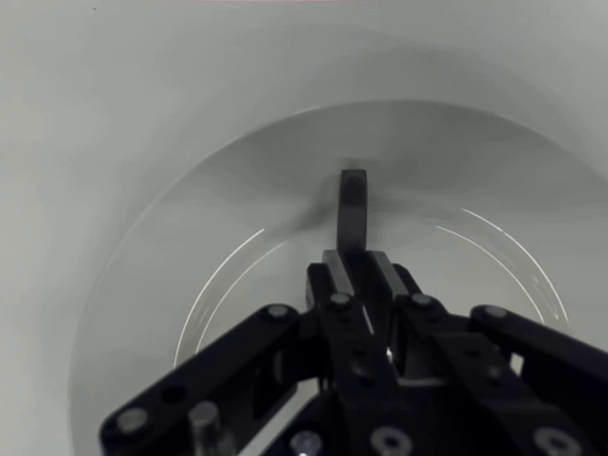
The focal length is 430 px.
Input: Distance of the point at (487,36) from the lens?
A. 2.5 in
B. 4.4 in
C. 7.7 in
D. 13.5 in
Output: C
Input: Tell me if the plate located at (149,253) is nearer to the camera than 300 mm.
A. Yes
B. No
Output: A
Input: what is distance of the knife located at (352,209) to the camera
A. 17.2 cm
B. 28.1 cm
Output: A
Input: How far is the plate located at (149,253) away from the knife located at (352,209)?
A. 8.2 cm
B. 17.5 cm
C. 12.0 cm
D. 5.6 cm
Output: A
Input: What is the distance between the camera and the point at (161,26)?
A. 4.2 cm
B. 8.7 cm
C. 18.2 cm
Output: C
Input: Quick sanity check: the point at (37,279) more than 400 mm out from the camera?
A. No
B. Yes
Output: A
